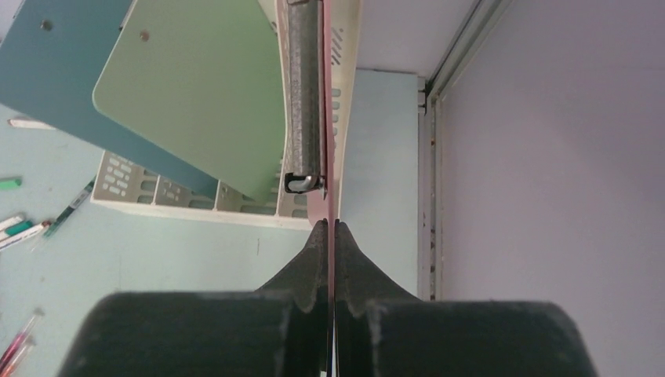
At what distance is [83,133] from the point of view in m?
0.299

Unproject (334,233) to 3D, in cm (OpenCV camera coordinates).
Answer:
(0.0, 1.6, 11.8)

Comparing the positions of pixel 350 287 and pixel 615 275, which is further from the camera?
pixel 615 275

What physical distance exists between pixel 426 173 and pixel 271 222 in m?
0.283

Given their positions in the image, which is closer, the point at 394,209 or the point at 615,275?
the point at 615,275

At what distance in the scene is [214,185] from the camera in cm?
48.4

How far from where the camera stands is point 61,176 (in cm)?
52.8

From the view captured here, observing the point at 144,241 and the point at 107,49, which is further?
the point at 144,241

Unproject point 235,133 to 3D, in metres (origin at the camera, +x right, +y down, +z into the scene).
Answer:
(-0.120, -0.066, 0.407)

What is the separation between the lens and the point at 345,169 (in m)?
0.552

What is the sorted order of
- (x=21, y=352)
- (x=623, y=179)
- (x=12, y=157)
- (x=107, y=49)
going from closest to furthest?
(x=623, y=179), (x=107, y=49), (x=21, y=352), (x=12, y=157)

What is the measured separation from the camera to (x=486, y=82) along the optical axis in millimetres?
453

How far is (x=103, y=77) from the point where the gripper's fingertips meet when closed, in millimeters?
211

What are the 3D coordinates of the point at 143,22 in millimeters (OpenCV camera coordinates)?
(-152, -131, 264)

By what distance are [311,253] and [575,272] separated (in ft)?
0.868

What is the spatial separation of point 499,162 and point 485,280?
146 mm

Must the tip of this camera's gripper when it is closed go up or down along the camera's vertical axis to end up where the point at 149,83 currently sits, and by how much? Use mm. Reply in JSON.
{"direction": "up", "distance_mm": 104}

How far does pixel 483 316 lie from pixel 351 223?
0.501 metres

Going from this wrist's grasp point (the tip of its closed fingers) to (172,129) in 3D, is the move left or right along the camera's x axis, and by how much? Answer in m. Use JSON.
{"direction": "left", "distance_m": 0.148}

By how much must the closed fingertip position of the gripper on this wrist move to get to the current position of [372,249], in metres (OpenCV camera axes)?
(0.058, 0.077, 0.374)

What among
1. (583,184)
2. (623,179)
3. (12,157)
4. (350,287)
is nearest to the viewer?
(350,287)

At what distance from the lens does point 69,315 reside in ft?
1.581

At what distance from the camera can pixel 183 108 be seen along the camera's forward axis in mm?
320

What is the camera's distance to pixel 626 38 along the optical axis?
0.235 m

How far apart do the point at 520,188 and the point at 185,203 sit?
17.40 inches

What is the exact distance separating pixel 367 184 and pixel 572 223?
0.310 metres

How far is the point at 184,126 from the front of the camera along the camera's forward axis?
32.4cm
